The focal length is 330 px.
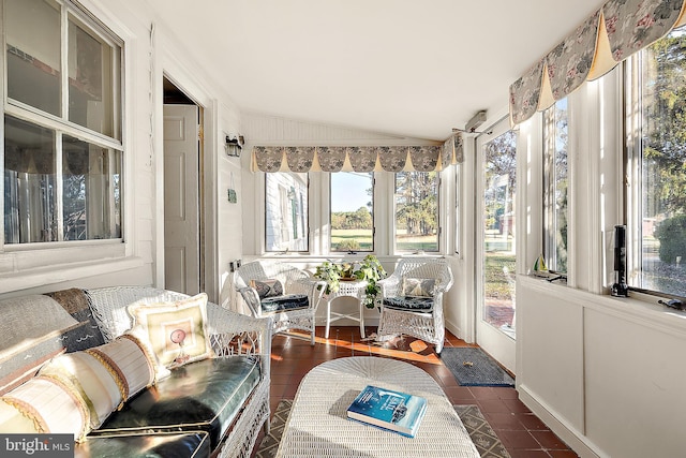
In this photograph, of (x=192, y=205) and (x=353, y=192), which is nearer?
(x=192, y=205)

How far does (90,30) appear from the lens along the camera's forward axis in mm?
1808

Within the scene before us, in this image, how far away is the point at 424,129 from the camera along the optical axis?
3814mm

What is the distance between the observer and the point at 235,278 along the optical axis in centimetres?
317

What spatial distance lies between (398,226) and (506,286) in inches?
65.4

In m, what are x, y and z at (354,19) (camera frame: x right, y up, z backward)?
(0.07, 1.27, -2.02)

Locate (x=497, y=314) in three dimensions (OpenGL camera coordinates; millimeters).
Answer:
(1444, -799, -3102)

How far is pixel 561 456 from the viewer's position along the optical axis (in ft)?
5.92

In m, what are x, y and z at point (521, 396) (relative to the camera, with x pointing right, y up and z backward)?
(1.27, -1.19, -2.37)

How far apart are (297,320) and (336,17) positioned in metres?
2.72

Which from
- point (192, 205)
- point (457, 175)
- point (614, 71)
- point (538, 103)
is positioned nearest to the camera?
point (614, 71)

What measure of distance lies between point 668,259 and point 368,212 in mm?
3124

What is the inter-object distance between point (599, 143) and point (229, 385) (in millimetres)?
2218

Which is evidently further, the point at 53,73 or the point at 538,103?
the point at 538,103

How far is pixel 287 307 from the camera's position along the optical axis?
333 centimetres

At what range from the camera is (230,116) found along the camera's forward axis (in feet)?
12.7

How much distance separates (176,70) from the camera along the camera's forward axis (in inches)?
103

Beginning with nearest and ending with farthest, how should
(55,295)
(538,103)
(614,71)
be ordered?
(55,295) < (614,71) < (538,103)

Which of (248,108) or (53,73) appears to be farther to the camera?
(248,108)

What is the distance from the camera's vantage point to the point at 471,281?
351cm

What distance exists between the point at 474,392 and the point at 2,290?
277 cm

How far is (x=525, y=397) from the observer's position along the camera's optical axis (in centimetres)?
232

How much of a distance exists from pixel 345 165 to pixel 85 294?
3.09 meters
